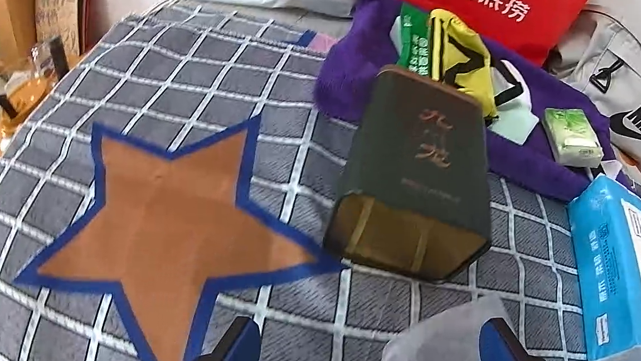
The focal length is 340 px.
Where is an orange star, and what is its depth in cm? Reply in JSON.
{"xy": [170, 224], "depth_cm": 17.2}
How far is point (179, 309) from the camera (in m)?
0.153
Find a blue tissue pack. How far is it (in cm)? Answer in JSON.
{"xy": [621, 269], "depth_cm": 20.9}
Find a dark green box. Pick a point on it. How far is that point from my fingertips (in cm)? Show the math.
Where the fingertips would meet: at (369, 321), depth ≈ 13.1 cm
Dark green box: at (415, 179), depth ≈ 16.3 cm
Ahead = object depth − fingertip depth = 16.3 − 13.1 = 3.2 cm
Right of the fingertips ≈ 2.2 cm
Down from the fingertips ≈ -6.0 cm
Straight-line distance = √(ahead² + right² + down²) = √(3.2² + 2.2² + (-6.0)²) = 7.1 cm
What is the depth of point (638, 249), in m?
0.218
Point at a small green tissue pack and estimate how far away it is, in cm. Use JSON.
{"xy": [571, 138], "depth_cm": 31.1}
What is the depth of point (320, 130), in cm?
23.8
